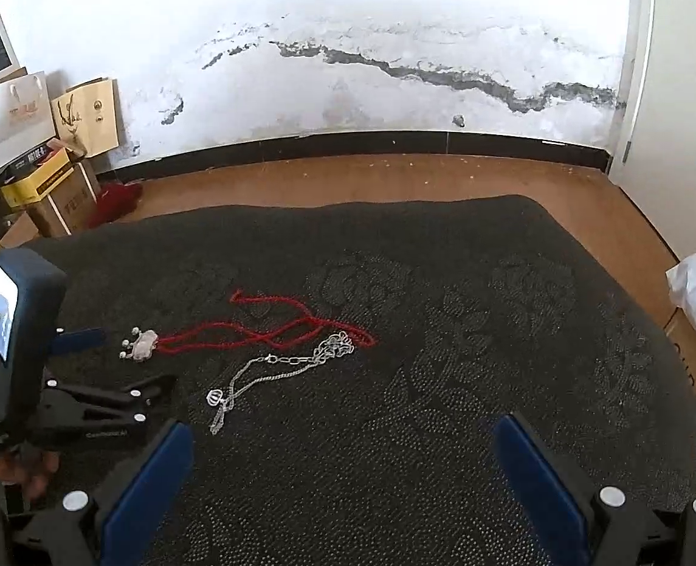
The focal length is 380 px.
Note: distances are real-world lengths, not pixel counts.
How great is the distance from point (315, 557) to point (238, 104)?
62.89 inches

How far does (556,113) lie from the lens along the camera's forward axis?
4.361 feet

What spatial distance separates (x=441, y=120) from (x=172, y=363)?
146.7cm

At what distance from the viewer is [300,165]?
59.95 inches

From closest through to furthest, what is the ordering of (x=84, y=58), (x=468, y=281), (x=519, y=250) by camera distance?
(x=468, y=281) < (x=519, y=250) < (x=84, y=58)

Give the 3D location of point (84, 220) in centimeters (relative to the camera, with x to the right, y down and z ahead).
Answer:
(-116.1, -30.6, 133.6)

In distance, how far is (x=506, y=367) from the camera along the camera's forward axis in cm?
25.6

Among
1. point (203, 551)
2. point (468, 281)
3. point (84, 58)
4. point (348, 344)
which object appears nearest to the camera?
point (203, 551)

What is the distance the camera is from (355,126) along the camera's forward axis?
146.6cm

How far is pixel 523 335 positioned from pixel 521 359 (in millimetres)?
24

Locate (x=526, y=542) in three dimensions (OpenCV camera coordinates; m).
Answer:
(0.108, 0.151, 0.162)

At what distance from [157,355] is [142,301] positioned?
0.267 feet

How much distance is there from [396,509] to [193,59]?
64.66 inches

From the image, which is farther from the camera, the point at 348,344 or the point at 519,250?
the point at 519,250

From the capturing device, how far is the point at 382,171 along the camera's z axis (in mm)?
1432

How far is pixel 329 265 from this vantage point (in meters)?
0.35

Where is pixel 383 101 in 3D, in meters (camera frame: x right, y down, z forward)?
(0.145, -0.742, 1.389)

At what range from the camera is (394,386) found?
9.94 inches

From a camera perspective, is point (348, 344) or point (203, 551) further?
point (348, 344)

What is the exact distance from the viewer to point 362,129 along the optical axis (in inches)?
58.10

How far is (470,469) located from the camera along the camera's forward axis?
7.99 inches

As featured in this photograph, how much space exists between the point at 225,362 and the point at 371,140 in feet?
4.62
